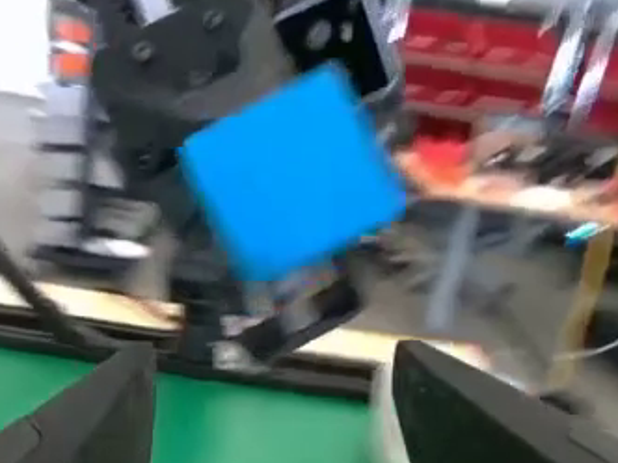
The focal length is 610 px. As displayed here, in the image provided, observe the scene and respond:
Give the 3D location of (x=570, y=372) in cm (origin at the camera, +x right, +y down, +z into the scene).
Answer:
(109.4, 60.6, 273.0)

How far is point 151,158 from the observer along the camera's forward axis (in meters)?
0.185

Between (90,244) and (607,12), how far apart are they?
3596mm

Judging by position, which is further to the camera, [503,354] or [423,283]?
[423,283]

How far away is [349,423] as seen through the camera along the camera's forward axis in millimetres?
624

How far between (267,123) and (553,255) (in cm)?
439.1

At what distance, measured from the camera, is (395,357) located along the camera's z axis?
4.28 inches

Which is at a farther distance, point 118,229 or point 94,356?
point 118,229

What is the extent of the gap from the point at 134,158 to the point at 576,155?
2691mm

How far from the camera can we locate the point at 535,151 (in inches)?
99.48

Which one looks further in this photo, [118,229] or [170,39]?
[118,229]

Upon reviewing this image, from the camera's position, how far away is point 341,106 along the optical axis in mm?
108

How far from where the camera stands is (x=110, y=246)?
8.584ft

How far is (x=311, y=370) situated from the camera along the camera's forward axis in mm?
681

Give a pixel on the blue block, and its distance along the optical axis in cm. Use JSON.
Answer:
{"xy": [291, 175], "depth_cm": 10.7}

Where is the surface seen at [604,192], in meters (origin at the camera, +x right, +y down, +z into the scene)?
(1.117, -0.146, 2.527)

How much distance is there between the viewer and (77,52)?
2.315 m

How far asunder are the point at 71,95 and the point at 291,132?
8.179 ft
